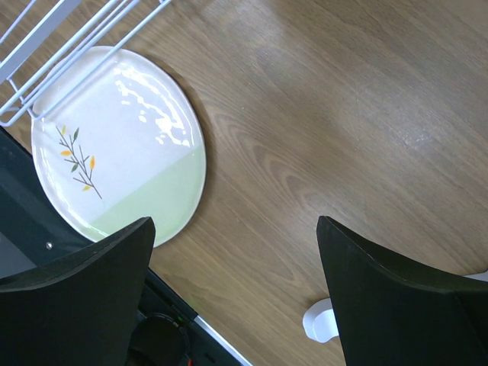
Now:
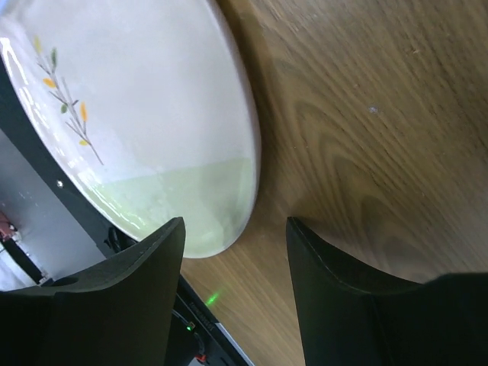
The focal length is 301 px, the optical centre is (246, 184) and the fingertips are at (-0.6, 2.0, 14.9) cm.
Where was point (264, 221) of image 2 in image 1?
[213, 188]
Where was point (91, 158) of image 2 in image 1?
[92, 197]
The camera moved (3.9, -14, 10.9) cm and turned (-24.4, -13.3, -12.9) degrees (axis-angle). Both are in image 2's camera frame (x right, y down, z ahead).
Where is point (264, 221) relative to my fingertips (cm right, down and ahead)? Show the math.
Same point in image 1: (213, 188)
Lens distortion: small
With the camera's turn undone = (213, 188) rotated by (24.4, 13.3, 12.9) degrees = (300, 53)
Shift in y = 53 - 221 = -168 px
Pixels from centre = 53 - 184 = -131 px
Depth = (focal length * move down - pixels from centre * move ahead) / shift = (301 * (-14) - (-131) * 10.9) / (-168) = (-4214 - (-1427.9)) / (-168) = -2786.1 / (-168) = 16.6 cm
Right of the camera = (x - centre x) * depth / focal length = (264 - 246) * 16.6 / 301 = 1.0 cm
Down from the camera = (y - centre y) * depth / focal length = (221 - 184) * 16.6 / 301 = 2.0 cm
Offset = (right, down, depth) - fingertips = (1.0, 2.0, 16.6) - (-0.6, 2.0, 14.9) = (1.6, 0.0, 1.7) cm
Between the fingers? maybe
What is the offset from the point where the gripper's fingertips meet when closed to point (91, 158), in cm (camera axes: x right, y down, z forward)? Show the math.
Same point in image 1: (92, 197)
Lens distortion: small
With the camera's turn undone = (92, 197) rotated by (24.4, 13.3, 12.9) degrees = (178, 40)
Shift in y = 40 - 158 = -118 px
Pixels from centre = 40 - 184 = -144 px
Depth = (focal length * move down - pixels from centre * move ahead) / shift = (301 * (-14) - (-144) * 10.9) / (-118) = (-4214 - (-1569.6)) / (-118) = -2644.4 / (-118) = 22.4 cm
Right of the camera ~ -11.7 cm
Down from the camera ~ -2.0 cm
Offset = (right, down, depth) - fingertips = (-11.7, -2.0, 22.4) - (-0.6, 2.0, 14.9) = (-11.1, -4.0, 7.5) cm
Between the fingers? no
